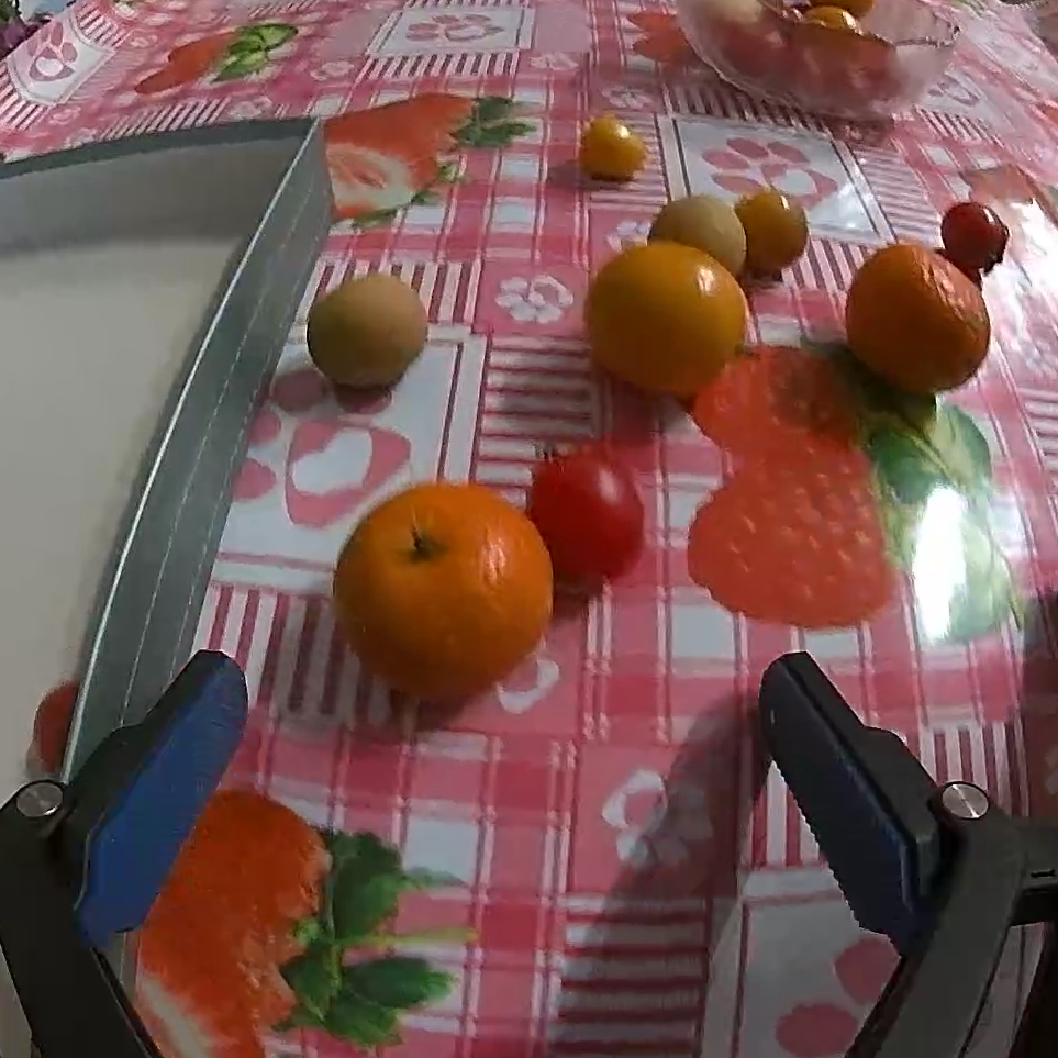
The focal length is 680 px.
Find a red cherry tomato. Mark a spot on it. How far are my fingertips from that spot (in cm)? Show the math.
Where the fingertips would meet: at (499, 645), depth ≈ 13.1 cm
Red cherry tomato: at (582, 508), depth ≈ 12.0 cm
Ahead = object depth − fingertip depth = 12.0 − 13.1 = -1.1 cm
Right of the fingertips ≈ 1.5 cm
Down from the fingertips ≈ -2.8 cm
Total distance = √(ahead² + right² + down²) = √((-1.1)² + 1.5² + (-2.8)²) = 3.4 cm
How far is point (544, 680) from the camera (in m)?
0.122
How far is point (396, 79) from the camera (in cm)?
25.2
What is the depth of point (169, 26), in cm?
33.4
